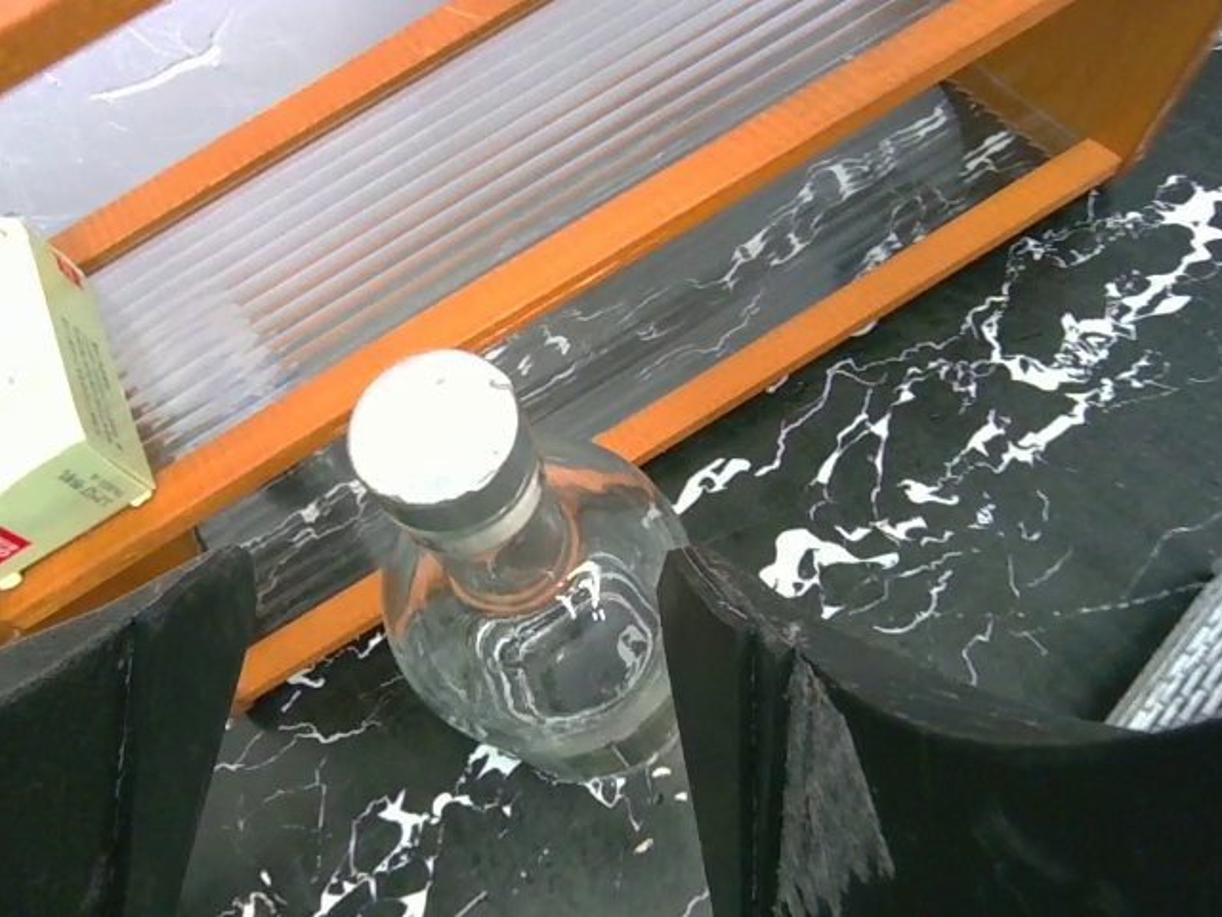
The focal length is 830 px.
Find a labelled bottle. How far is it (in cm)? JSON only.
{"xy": [543, 530], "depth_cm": 17.6}
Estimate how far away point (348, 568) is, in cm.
39.7
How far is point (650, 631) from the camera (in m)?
0.22
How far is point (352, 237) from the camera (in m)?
0.29
